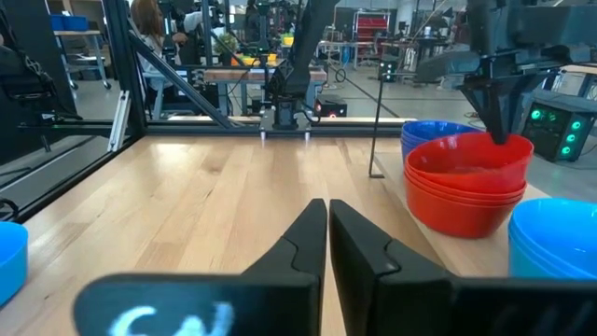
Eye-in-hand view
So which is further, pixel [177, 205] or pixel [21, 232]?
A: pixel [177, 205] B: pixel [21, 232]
A: pixel [177, 205]
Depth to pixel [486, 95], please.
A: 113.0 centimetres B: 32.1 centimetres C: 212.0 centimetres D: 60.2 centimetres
B: 32.1 centimetres
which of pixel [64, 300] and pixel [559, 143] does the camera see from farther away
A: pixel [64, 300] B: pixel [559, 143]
B: pixel [559, 143]
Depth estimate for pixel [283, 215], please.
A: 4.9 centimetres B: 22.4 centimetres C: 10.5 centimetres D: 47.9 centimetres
D: 47.9 centimetres
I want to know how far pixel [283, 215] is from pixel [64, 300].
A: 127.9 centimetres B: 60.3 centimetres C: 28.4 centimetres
C: 28.4 centimetres
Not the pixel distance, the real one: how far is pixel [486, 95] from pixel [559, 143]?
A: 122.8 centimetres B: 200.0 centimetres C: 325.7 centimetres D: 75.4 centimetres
C: 325.7 centimetres
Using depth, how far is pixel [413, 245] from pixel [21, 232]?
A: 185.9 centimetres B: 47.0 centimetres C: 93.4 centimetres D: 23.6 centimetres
B: 47.0 centimetres
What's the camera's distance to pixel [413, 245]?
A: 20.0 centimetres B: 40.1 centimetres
B: 40.1 centimetres
